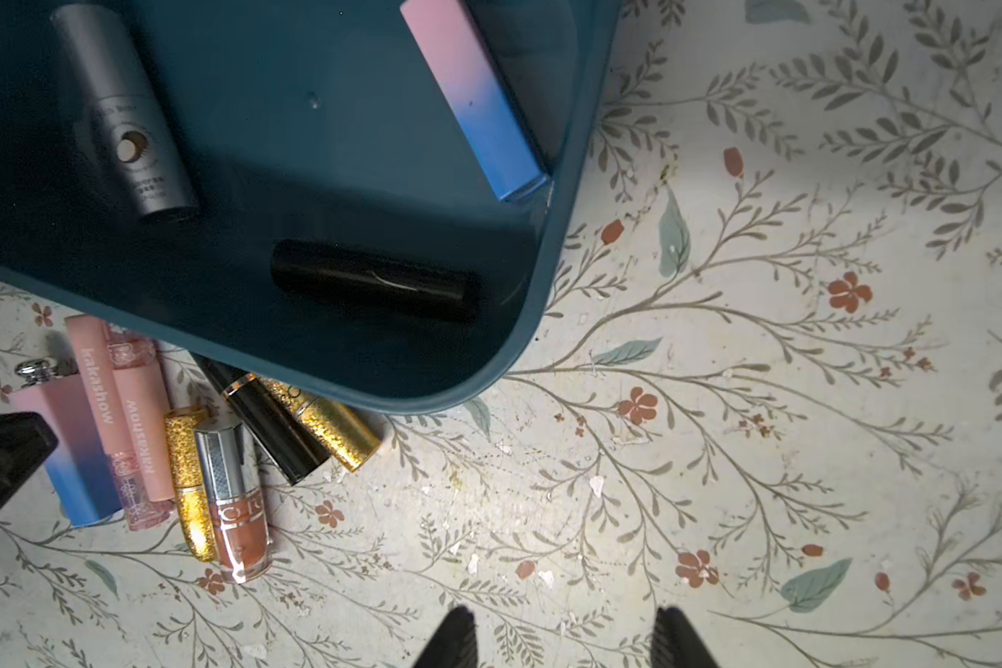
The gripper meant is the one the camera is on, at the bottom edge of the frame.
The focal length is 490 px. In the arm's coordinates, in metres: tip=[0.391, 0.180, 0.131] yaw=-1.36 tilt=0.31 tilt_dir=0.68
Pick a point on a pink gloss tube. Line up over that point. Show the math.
Pink gloss tube: at (147, 515)
Going straight down, the gripper lands at: (613, 431)
Offset right in the image ≈ -0.232 m
Offset up in the image ≈ -0.053 m
Image right, in the arm's axes = (cos(yaw), sin(yaw)) = (cos(-1.36), sin(-1.36)) = (0.209, -0.978)
Image up, in the arm's axes = (-sin(yaw), cos(yaw)) = (0.978, 0.209)
Move = offset right * image right + offset up * image up = -0.232 * (0.209, -0.978) + (-0.053) * (0.978, 0.209) = (-0.100, 0.216) m
Goal = tip + move = (0.391, 0.180) + (-0.100, 0.216) = (0.291, 0.396) m
Length of the move = sqrt((-0.100)^2 + 0.216^2) = 0.238 m
Lined up before moving (within 0.02 m)? 0.238 >= 0.02, so no
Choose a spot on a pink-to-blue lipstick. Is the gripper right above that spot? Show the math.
Pink-to-blue lipstick: at (436, 10)
Going straight down, the gripper lands at: (613, 431)
Offset right in the image ≈ -0.059 m
Offset up in the image ≈ 0.143 m
Image right, in the arm's axes = (cos(yaw), sin(yaw)) = (cos(-1.36), sin(-1.36)) = (0.209, -0.978)
Image up, in the arm's axes = (-sin(yaw), cos(yaw)) = (0.978, 0.209)
Move = offset right * image right + offset up * image up = -0.059 * (0.209, -0.978) + 0.143 * (0.978, 0.209) = (0.128, 0.088) m
Goal = tip + move = (0.391, 0.180) + (0.128, 0.088) = (0.519, 0.268) m
Length of the move = sqrt(0.128^2 + 0.088^2) = 0.155 m
Lined up (within 0.02 m)? 0.155 >= 0.02, so no
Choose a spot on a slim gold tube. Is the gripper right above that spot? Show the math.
Slim gold tube: at (195, 518)
Going straight down, the gripper lands at: (613, 431)
Offset right in the image ≈ -0.201 m
Offset up in the image ≈ -0.049 m
Image right, in the arm's axes = (cos(yaw), sin(yaw)) = (cos(-1.36), sin(-1.36)) = (0.209, -0.978)
Image up, in the arm's axes = (-sin(yaw), cos(yaw)) = (0.978, 0.209)
Move = offset right * image right + offset up * image up = -0.201 * (0.209, -0.978) + (-0.049) * (0.978, 0.209) = (-0.090, 0.186) m
Goal = tip + move = (0.391, 0.180) + (-0.090, 0.186) = (0.301, 0.366) m
Length of the move = sqrt((-0.090)^2 + 0.186^2) = 0.207 m
Lined up (within 0.02 m)? 0.207 >= 0.02, so no
